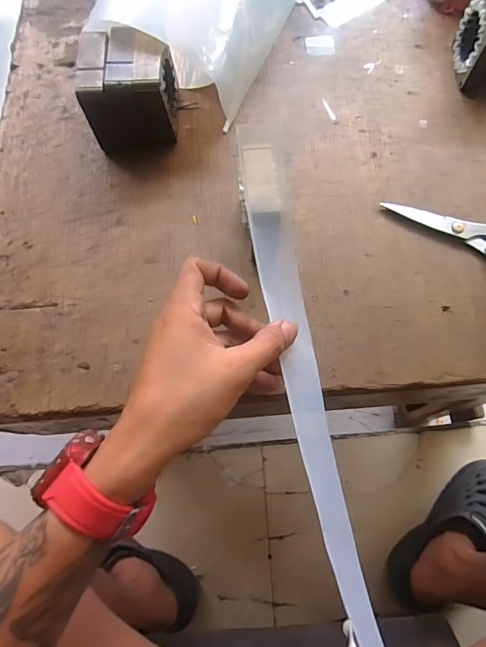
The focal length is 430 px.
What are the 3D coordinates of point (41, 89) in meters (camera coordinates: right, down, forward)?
(-0.206, -0.244, 0.447)

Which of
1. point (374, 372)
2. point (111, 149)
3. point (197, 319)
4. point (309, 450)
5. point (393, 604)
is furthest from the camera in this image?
point (393, 604)

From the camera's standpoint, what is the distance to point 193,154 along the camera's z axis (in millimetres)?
422

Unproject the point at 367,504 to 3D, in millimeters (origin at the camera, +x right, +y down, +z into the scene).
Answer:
(221, 314, 775)

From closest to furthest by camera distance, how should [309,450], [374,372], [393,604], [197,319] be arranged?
[197,319]
[309,450]
[374,372]
[393,604]

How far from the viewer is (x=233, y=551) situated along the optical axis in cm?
76.8

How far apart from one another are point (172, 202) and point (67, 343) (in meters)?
0.15

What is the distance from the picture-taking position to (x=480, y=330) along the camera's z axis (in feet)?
1.19

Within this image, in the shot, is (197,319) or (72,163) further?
(72,163)

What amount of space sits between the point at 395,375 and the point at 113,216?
0.939 feet

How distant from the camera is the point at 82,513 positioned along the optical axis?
10.14 inches

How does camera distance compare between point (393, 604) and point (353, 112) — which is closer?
point (353, 112)

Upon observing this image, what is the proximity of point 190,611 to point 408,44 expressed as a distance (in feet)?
2.79

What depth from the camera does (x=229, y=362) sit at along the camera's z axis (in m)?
0.28

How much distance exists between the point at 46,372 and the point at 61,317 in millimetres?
47

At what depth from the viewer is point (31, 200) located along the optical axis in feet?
1.35

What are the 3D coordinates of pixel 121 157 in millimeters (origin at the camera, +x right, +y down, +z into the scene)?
(-116, -164, 422)

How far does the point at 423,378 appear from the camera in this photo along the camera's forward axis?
0.35m

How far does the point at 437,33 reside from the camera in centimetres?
46.8

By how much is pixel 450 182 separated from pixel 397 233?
0.279ft

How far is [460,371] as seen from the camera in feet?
1.14

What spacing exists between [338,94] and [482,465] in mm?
664
